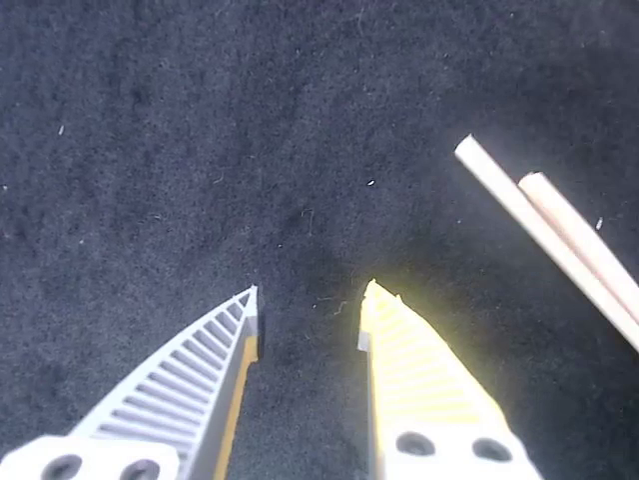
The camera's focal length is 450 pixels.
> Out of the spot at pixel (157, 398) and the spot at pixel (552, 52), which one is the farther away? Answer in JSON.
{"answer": "spot at pixel (552, 52)"}
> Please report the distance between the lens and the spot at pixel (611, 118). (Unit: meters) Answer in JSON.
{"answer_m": 0.14}
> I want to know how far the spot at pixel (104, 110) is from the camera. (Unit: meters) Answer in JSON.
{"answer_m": 0.15}
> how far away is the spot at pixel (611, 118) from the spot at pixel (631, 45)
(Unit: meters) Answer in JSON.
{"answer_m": 0.02}
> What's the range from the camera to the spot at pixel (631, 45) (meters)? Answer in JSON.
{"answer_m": 0.14}
